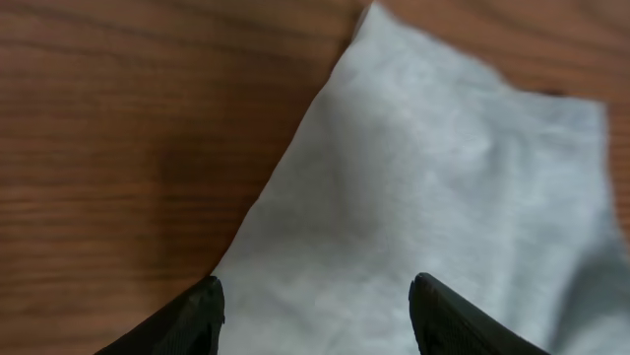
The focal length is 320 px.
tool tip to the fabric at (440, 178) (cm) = 9.3
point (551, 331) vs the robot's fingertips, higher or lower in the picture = lower
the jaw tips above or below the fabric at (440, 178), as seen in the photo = below
